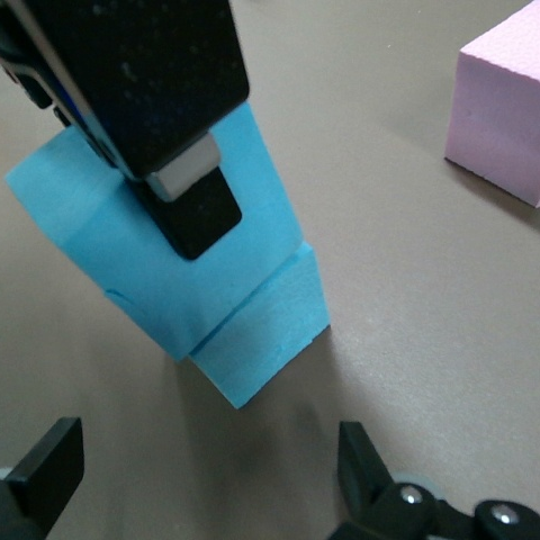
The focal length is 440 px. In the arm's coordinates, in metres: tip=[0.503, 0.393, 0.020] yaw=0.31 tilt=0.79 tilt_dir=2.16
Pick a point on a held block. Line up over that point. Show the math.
Held block: at (135, 242)
Going straight down, the gripper lands at: (237, 449)
Offset right in the image: about 0.007 m (measured parallel to the ground, though from here the point appears left of the landing spot)
Offset up in the image: about 0.024 m
Image right, in the arm's axes = (cos(yaw), sin(yaw)) = (cos(0.31), sin(0.31)) = (0.952, 0.305)
Image up, in the arm's axes = (-sin(yaw), cos(yaw)) = (-0.305, 0.952)
Move = offset right * image right + offset up * image up = 0.007 * (0.952, 0.305) + 0.024 * (-0.305, 0.952) = (-0.001, 0.025) m
New position = tip + move = (0.503, 0.393) + (-0.001, 0.025) = (0.502, 0.418) m
Distance to move = sqrt((-0.001)^2 + 0.025^2) = 0.025 m
Lined up before moving (within 0.02 m)? 0.025 >= 0.02, so no
